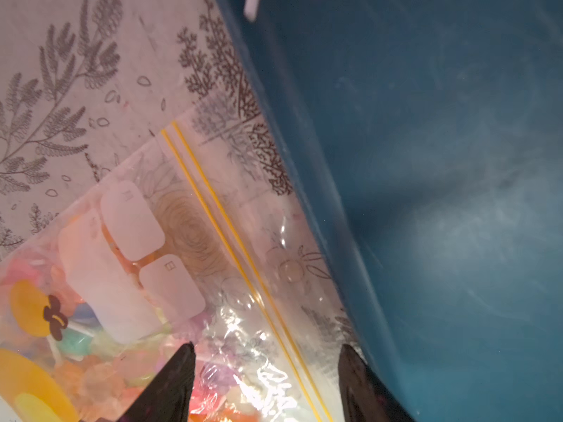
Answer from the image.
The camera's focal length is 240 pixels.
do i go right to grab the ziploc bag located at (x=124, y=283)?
No

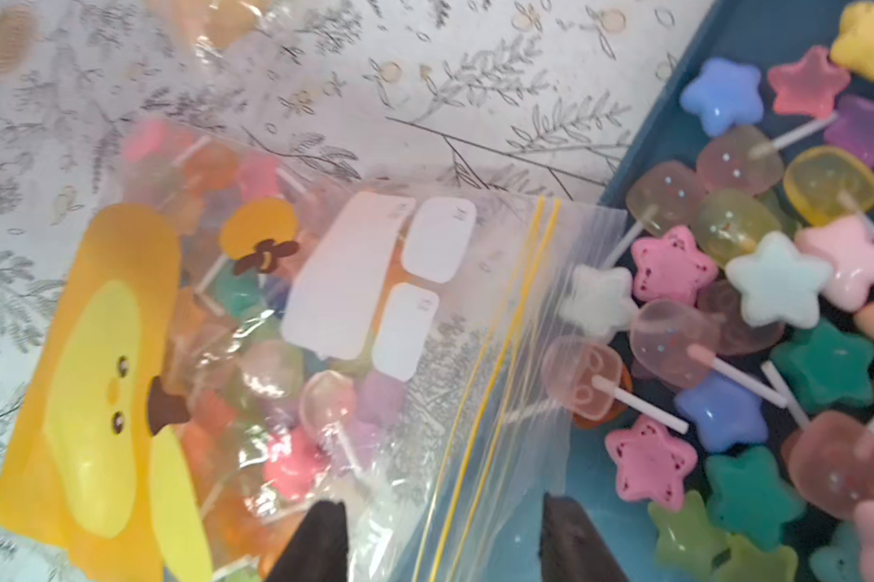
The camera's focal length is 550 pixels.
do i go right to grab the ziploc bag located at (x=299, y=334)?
No

